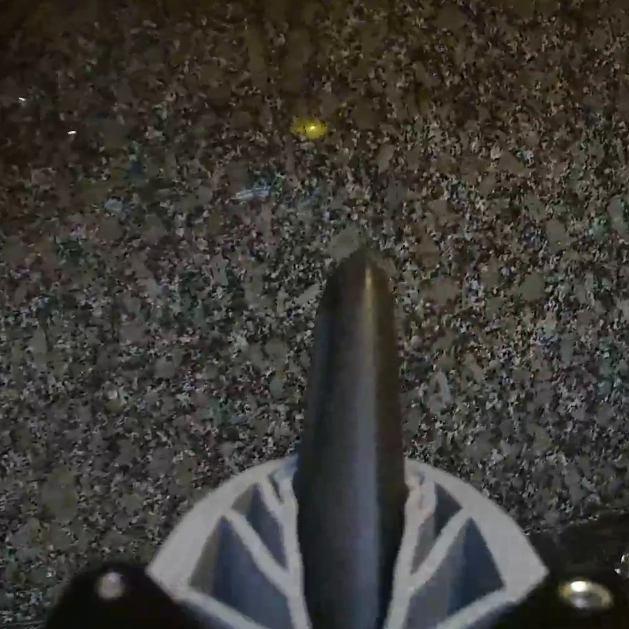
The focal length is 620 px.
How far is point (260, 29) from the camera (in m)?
0.419
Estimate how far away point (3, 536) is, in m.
0.418
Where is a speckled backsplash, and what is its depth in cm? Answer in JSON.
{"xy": [4, 235], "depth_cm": 40.5}
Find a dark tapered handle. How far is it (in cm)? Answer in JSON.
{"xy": [352, 465], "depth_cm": 10.6}
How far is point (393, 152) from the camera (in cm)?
43.8
